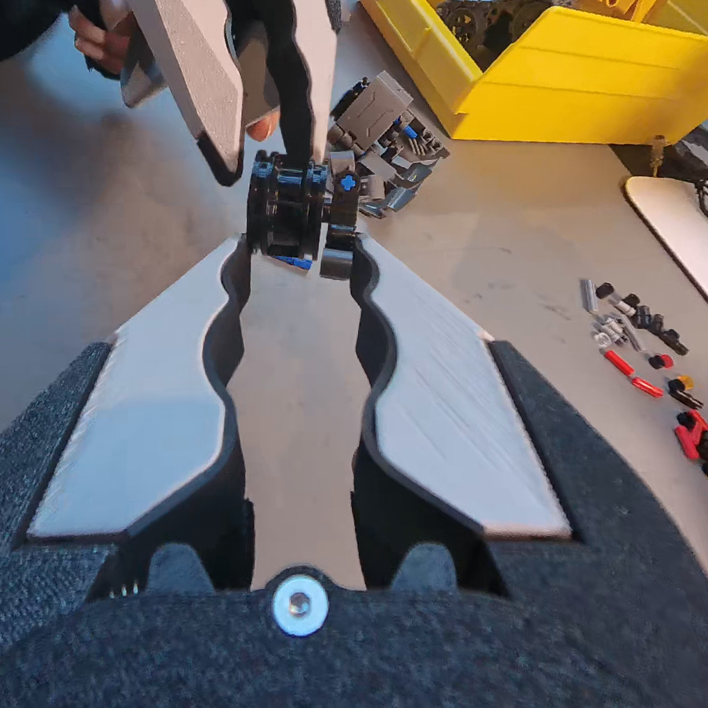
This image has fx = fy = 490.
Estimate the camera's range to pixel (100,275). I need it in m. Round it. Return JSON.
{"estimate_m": 0.20}
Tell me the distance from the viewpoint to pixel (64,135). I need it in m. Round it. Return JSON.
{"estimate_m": 0.22}
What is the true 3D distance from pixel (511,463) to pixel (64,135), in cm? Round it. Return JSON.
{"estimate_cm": 25}
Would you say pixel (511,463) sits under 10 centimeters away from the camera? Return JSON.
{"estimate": true}
